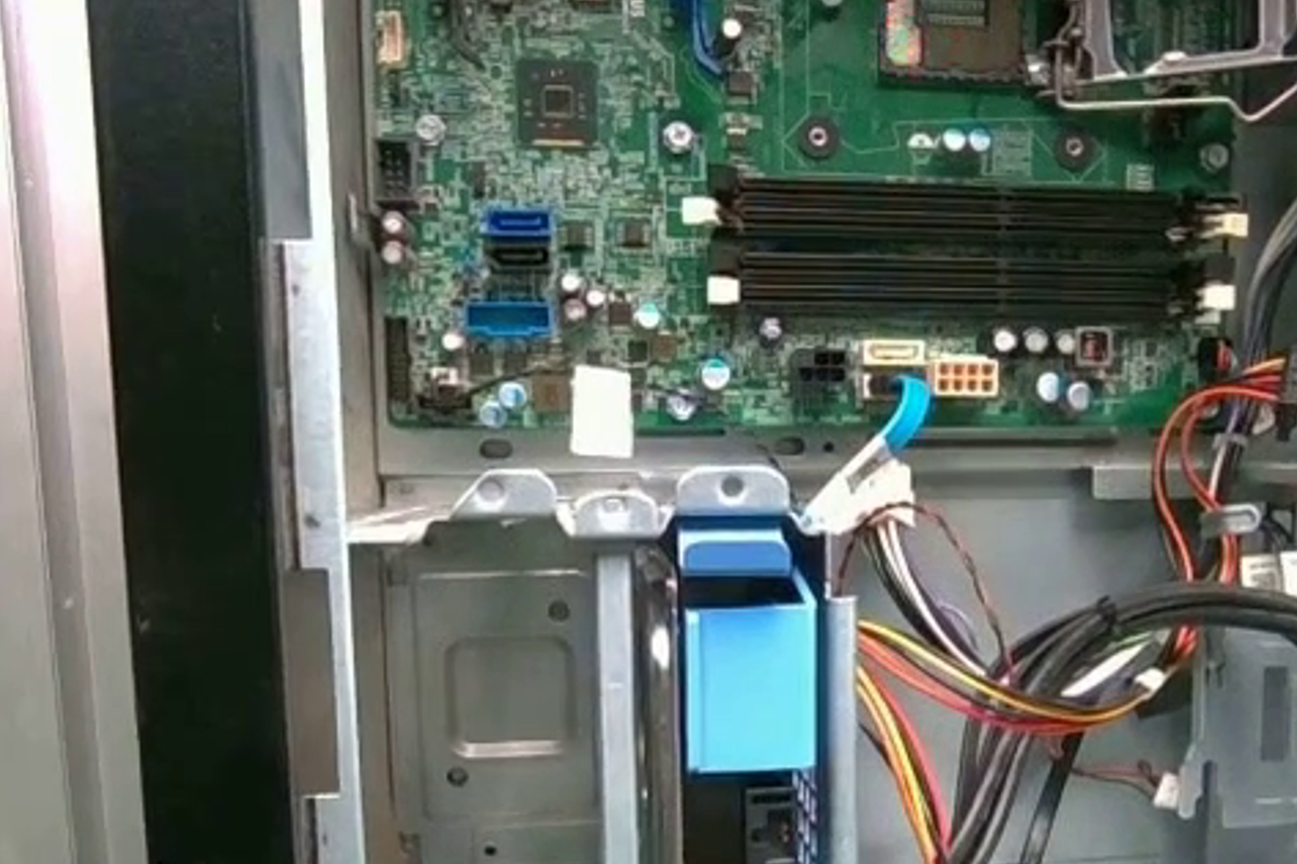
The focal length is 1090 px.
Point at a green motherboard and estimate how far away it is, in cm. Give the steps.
Position in the image: (738, 154)
Endpoints: (377, 168), (1227, 168)
Span in the image = 1227 - 377 = 850 px
Real span: about 24.9 cm
Depth = focal length * real span / span in the image = 1090 * 24.9 / 850 = 31.9 cm
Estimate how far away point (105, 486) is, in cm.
30.9
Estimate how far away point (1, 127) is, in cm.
29.5
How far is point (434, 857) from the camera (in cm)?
32.8
